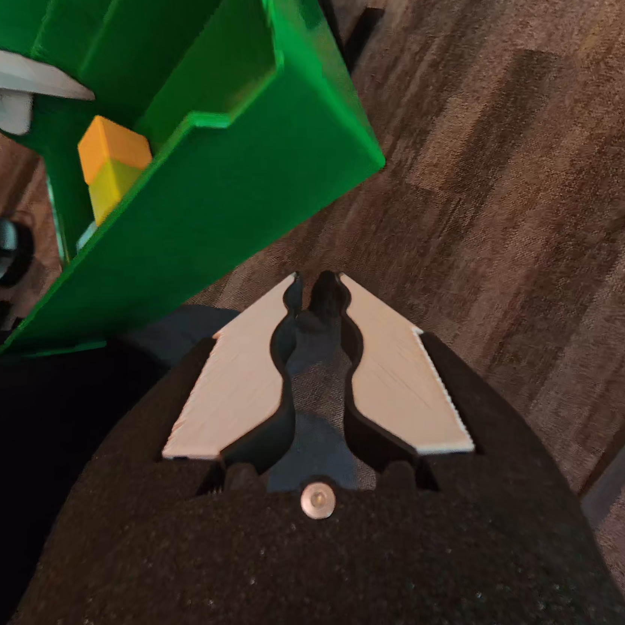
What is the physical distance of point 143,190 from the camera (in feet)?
0.387

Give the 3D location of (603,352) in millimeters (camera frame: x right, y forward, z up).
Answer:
(754, 762, -102)

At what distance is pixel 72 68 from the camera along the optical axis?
24.0 cm

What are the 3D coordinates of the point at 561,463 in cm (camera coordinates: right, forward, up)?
(64.4, 77.3, -38.9)

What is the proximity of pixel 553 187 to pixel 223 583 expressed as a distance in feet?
3.726

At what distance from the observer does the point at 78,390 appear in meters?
0.250

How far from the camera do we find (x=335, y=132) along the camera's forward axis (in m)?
0.125

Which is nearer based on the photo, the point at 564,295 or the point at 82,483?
the point at 82,483

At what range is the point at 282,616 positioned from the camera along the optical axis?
0.041m

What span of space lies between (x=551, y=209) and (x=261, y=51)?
96.8 centimetres

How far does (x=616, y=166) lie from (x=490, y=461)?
1.162 meters

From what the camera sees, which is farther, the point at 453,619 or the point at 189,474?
the point at 189,474

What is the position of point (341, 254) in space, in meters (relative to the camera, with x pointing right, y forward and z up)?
(0.101, 1.049, 0.208)

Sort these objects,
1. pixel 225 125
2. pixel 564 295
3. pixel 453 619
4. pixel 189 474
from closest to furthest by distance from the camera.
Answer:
pixel 453 619 < pixel 189 474 < pixel 225 125 < pixel 564 295

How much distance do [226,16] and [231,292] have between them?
1.015 metres

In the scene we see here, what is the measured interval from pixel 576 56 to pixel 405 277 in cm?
80.9

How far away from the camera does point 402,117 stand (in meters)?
1.023

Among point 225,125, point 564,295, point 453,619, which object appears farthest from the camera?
point 564,295

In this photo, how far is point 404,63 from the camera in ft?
3.419

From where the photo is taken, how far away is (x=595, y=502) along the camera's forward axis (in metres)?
0.741

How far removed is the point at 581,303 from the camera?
0.789m

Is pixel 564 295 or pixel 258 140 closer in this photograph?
pixel 258 140

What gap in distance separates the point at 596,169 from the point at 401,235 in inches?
21.34
